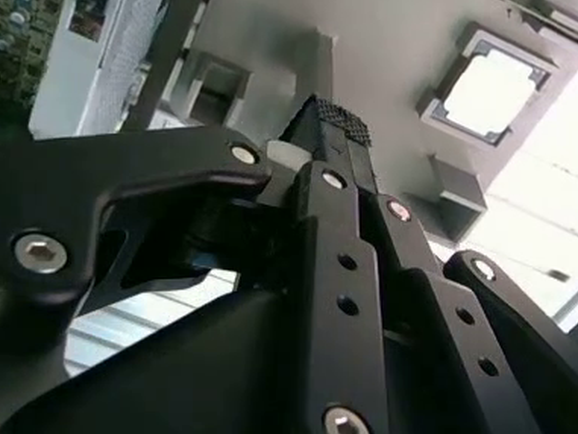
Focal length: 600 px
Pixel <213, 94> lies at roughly 35.9 cm from the camera.
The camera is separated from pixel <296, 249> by 9.8 cm.
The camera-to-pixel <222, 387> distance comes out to 7.4 cm.
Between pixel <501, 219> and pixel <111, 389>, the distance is 40.2 cm.
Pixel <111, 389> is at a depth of 6.7 cm.
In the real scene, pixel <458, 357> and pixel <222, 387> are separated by 3.5 cm, point to point.
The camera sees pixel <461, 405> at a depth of 8.2 cm.
